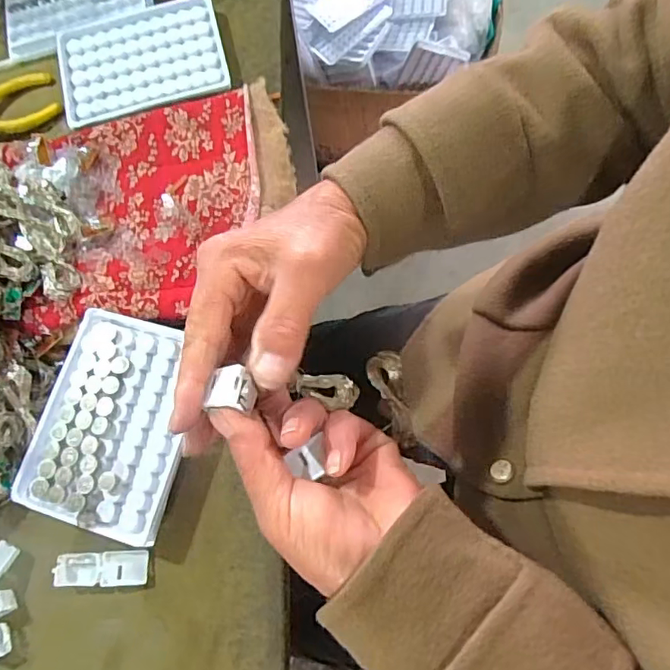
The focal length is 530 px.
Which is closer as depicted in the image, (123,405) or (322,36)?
(123,405)

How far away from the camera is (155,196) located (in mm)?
374

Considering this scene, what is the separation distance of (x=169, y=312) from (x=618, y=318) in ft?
0.842

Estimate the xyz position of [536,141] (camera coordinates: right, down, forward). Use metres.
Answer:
(0.104, -0.100, 0.282)

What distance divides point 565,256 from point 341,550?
0.936 ft

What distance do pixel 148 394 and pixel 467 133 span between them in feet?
0.784

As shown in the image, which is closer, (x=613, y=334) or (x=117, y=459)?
(x=613, y=334)

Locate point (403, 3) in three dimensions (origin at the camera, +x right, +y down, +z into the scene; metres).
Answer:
(0.109, -0.536, 0.868)

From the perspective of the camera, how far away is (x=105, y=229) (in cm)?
36.8

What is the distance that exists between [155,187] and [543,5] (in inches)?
49.93

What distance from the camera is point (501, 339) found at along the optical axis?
39.3 cm

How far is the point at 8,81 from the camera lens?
1.369 feet

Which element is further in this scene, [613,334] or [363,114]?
[363,114]

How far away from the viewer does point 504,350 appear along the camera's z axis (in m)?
0.386

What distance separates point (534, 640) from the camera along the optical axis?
215 mm

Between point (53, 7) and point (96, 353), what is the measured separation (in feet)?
1.037

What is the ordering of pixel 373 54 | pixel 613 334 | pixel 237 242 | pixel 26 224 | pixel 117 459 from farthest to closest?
pixel 373 54 → pixel 26 224 → pixel 117 459 → pixel 237 242 → pixel 613 334

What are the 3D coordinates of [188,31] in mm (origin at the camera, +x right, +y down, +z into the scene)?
(-117, -241, 416)

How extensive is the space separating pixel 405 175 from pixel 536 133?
0.072m

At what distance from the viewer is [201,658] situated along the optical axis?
11.82 inches

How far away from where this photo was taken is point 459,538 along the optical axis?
9.40 inches

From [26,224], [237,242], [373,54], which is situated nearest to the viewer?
[237,242]

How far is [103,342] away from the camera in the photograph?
0.335 metres
